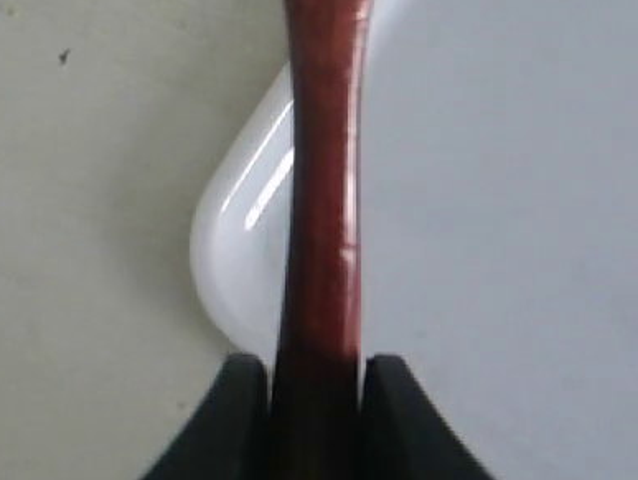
In this image, the depth of pixel (x=452, y=371) is roughly twenty-three centimetres.
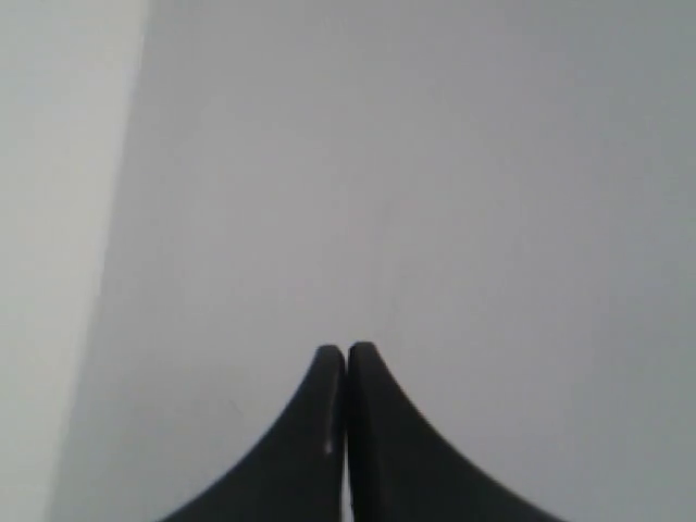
In this image, the depth of pixel (x=579, y=410) is roughly thirty-six centimetres.
